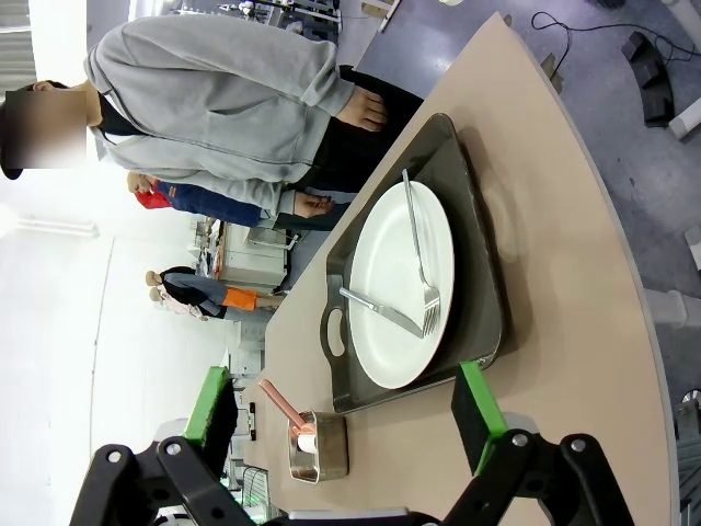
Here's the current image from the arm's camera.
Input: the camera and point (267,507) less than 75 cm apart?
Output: No.
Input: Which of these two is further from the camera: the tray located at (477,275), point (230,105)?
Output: Point (230,105).
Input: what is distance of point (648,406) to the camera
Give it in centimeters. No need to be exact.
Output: 20 cm.
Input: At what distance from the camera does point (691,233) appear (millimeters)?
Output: Its depth is about 751 mm.
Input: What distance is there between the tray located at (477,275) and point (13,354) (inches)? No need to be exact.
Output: About 195 in.
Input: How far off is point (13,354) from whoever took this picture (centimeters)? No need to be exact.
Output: It's about 323 cm away.
